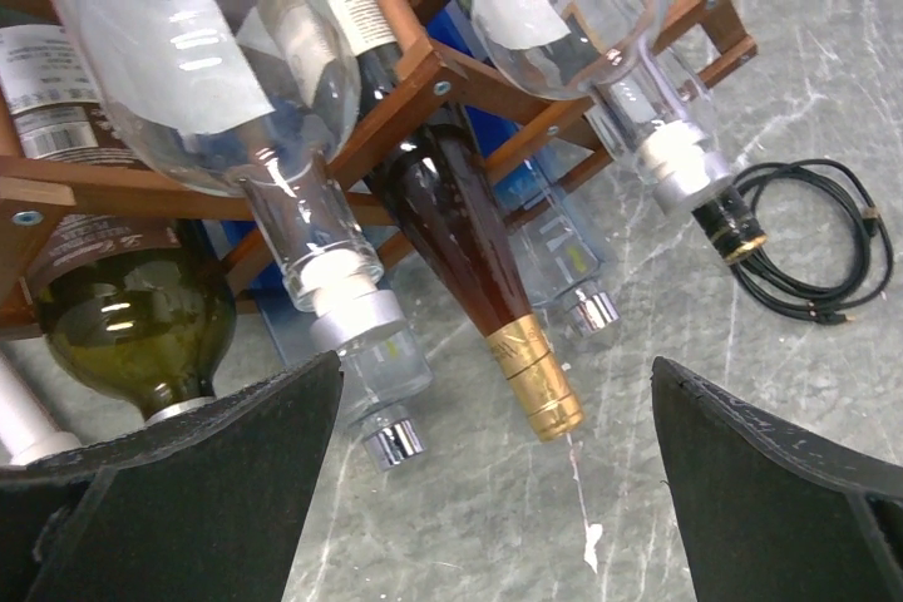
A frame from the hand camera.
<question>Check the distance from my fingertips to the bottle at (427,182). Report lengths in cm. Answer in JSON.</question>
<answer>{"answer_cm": 16.6}</answer>
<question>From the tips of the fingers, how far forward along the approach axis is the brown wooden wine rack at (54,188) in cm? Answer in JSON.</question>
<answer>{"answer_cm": 6.4}</answer>
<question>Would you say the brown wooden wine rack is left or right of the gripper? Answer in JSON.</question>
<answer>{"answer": "left"}</answer>
